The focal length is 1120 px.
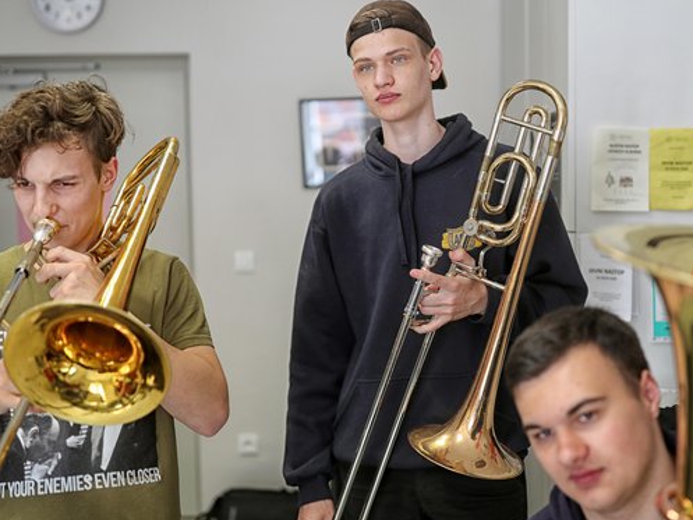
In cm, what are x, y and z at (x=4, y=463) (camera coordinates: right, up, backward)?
(-52, -31, -171)

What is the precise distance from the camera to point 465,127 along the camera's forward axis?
7.33 ft

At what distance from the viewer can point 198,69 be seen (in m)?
5.06

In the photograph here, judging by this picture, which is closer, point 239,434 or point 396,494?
point 396,494

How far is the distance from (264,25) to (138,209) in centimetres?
343

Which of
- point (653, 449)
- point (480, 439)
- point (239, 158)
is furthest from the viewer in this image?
point (239, 158)

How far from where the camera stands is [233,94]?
5067mm

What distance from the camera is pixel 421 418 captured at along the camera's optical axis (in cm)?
212

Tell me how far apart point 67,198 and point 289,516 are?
3253mm

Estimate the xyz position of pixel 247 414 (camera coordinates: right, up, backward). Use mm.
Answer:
(-455, -711, -5135)

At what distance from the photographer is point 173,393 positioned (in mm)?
1710

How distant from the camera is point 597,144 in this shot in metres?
2.81

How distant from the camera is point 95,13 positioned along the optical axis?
5000mm

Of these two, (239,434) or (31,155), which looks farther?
(239,434)

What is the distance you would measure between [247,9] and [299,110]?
511 mm

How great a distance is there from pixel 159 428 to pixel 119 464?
90 millimetres

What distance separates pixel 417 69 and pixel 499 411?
2.26 ft

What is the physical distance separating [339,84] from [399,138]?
288cm

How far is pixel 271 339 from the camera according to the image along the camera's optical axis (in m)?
5.14

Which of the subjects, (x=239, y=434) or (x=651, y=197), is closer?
(x=651, y=197)

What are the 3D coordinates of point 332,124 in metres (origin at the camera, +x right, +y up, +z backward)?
(-0.06, 0.61, -5.06)

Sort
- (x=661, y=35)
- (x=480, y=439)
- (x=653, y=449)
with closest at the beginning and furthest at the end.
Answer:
(x=653, y=449) → (x=480, y=439) → (x=661, y=35)

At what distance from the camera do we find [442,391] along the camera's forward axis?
2.14 meters
